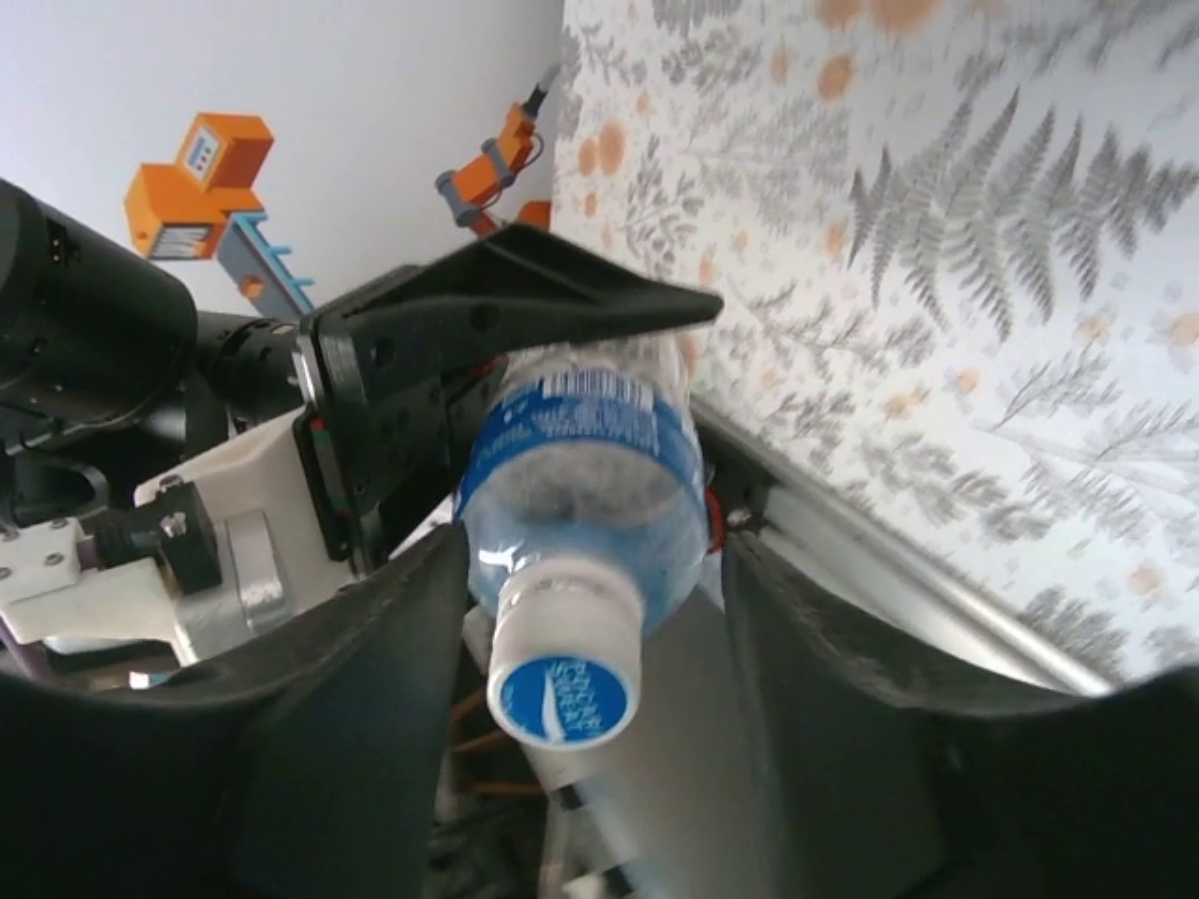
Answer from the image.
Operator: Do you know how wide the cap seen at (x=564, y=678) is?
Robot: about 0.028 m
